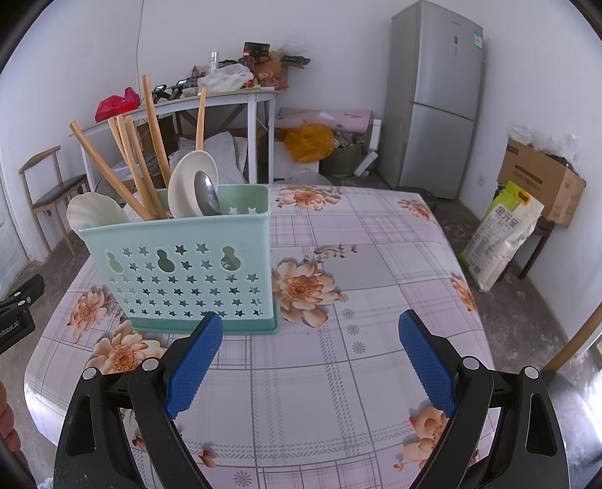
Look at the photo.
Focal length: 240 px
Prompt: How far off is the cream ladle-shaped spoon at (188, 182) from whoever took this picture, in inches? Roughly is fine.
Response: 6 inches, roughly.

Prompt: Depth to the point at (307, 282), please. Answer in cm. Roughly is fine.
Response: Approximately 31 centimetres.

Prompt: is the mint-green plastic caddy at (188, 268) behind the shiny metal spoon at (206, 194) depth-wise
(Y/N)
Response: Y

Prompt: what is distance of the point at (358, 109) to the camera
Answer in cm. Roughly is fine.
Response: It's roughly 179 centimetres from the lens.

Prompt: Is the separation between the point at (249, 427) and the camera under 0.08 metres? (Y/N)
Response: N

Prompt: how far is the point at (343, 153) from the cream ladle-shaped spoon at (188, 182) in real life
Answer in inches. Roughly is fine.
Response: Roughly 70 inches in a straight line.

